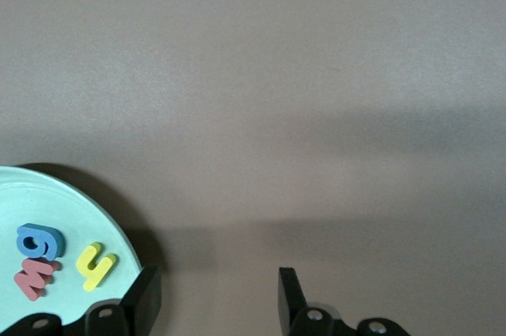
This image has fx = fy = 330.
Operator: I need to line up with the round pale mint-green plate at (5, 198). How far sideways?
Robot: The lateral offset of the round pale mint-green plate at (5, 198) from the gripper fingertips is 0.169 m to the left.
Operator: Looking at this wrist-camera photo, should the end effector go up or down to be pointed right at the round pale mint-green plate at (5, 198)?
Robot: For the fingers to point right at the round pale mint-green plate at (5, 198), the wrist-cam view says move up.
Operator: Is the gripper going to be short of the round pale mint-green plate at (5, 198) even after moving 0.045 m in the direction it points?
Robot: yes
